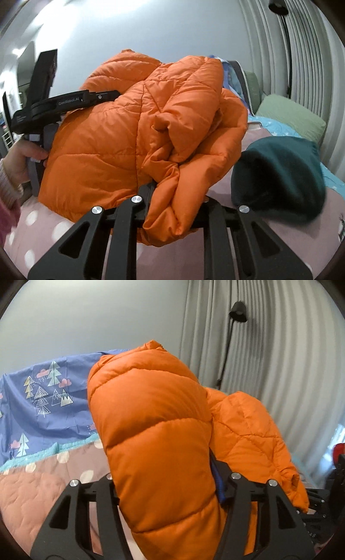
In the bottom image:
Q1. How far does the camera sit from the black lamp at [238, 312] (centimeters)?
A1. About 56.6 centimeters.

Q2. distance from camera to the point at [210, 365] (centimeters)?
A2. About 107.8 centimeters.

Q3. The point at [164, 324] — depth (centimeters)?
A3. About 103.7 centimeters.

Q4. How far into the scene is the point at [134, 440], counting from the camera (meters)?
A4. About 0.070 meters.

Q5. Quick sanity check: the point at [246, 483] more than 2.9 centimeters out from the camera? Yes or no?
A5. Yes.

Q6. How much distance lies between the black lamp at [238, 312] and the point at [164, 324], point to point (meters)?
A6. About 0.719 meters.

